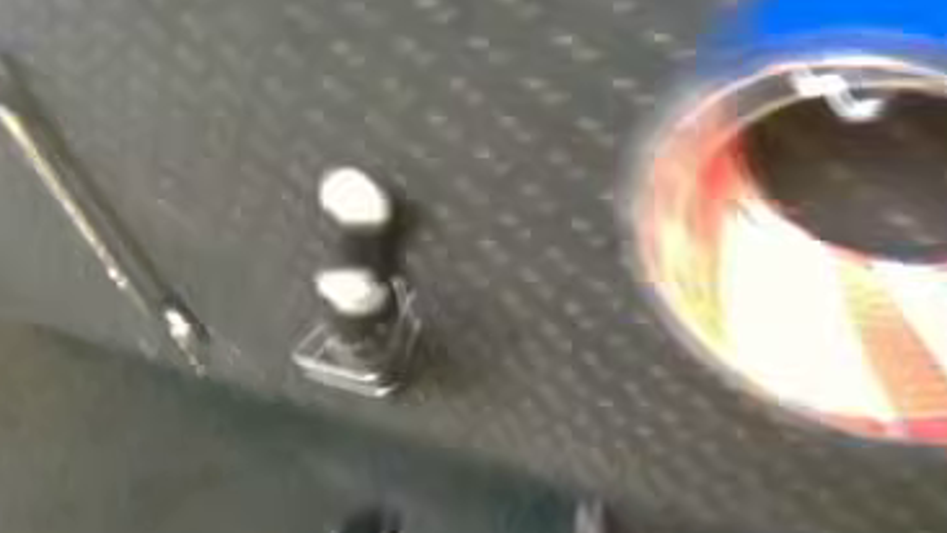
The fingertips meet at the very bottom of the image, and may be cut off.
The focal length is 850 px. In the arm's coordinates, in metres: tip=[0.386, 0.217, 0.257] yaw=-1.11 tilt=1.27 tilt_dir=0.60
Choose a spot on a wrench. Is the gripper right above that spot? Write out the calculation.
Wrench: at (63, 197)
Spot straight below the gripper: below the picture
Error right in the picture: about -0.287 m
Error up in the picture: about 0.269 m
Picture right, in the arm's axes = (cos(yaw), sin(yaw)) = (cos(-1.11), sin(-1.11)) = (0.445, -0.896)
Picture up, in the arm's axes = (-sin(yaw), cos(yaw)) = (0.896, 0.445)
Move = error right * picture right + error up * picture up = -0.287 * (0.445, -0.896) + 0.269 * (0.896, 0.445) = (0.113, 0.377) m
Target = tip + move = (0.386, 0.217) + (0.113, 0.377) = (0.499, 0.594) m
Distance to move = sqrt(0.113^2 + 0.377^2) = 0.394 m
Lined up (within 0.02 m)? 0.394 >= 0.02, so no
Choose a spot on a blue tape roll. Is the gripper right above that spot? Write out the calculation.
Blue tape roll: at (904, 197)
Spot straight below the gripper: below the picture
Error right in the picture: about 0.071 m
Error up in the picture: about 0.098 m
Picture right, in the arm's axes = (cos(yaw), sin(yaw)) = (cos(-1.11), sin(-1.11)) = (0.445, -0.896)
Picture up, in the arm's axes = (-sin(yaw), cos(yaw)) = (0.896, 0.445)
Move = error right * picture right + error up * picture up = 0.071 * (0.445, -0.896) + 0.098 * (0.896, 0.445) = (0.119, -0.020) m
Target = tip + move = (0.386, 0.217) + (0.119, -0.020) = (0.505, 0.197) m
Distance to move = sqrt(0.119^2 + (-0.020)^2) = 0.121 m
Lined up (within 0.02 m)? 0.121 >= 0.02, so no
